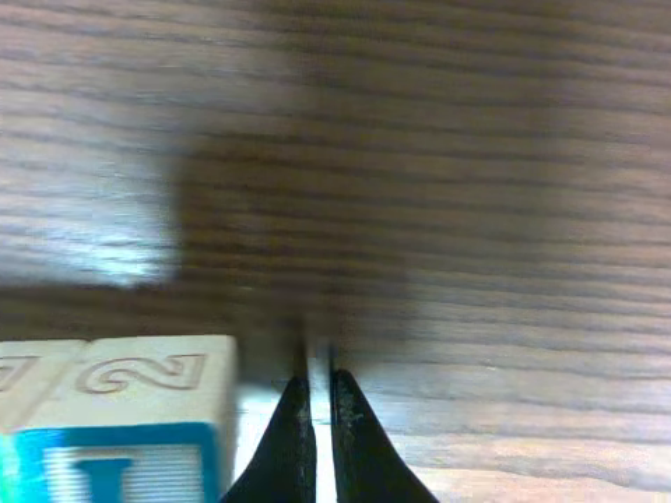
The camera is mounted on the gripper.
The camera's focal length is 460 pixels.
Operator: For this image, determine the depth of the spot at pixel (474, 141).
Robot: Depth: 9.1 cm.
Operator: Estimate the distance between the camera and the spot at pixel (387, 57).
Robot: 8.5 cm or so.
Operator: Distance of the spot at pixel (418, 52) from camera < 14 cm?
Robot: yes
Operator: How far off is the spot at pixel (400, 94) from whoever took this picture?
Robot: Estimated at 8.7 cm.
